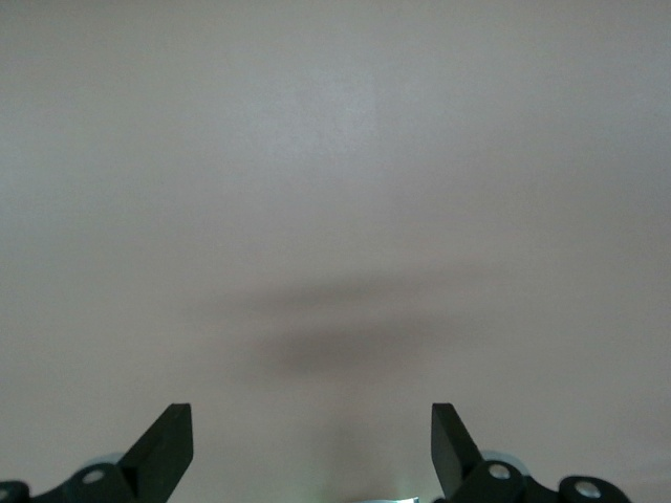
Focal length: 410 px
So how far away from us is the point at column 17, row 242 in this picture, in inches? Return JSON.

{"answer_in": 23.6}

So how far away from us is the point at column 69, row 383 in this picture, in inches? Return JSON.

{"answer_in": 25.3}

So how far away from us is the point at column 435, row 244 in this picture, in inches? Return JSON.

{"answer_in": 23.6}

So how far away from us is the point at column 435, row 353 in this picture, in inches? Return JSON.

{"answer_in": 24.8}

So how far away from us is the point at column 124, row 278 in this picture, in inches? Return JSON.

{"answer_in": 24.0}

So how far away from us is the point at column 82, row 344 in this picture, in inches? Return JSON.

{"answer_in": 24.8}

